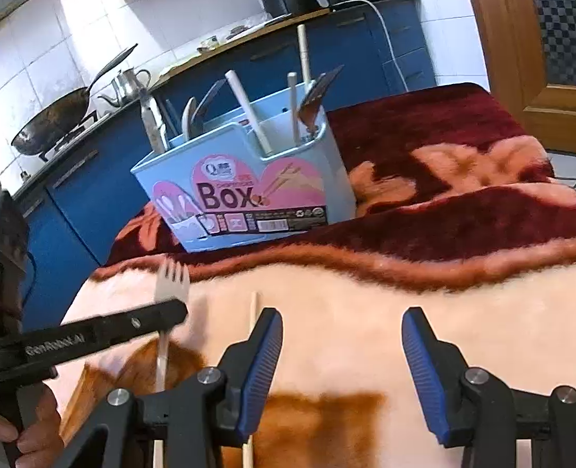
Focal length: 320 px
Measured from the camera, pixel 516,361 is 11cm away.
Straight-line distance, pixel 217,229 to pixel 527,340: 26cm.
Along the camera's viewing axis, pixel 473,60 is 114cm out.
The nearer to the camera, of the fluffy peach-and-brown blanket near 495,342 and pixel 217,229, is the fluffy peach-and-brown blanket near 495,342.
